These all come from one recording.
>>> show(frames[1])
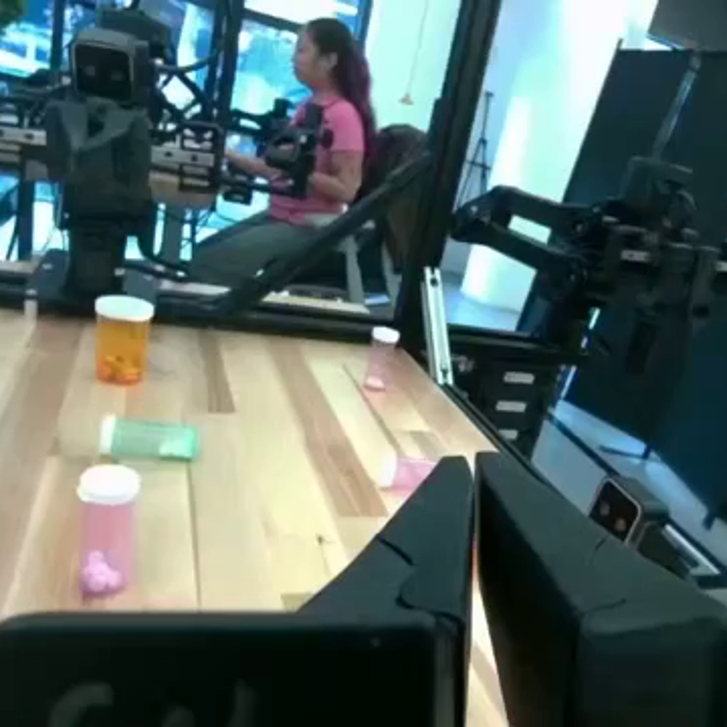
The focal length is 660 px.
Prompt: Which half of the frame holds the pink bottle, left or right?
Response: left

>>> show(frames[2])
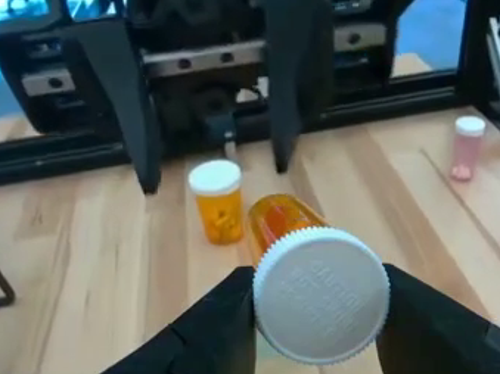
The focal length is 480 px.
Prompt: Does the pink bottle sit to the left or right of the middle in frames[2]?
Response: right

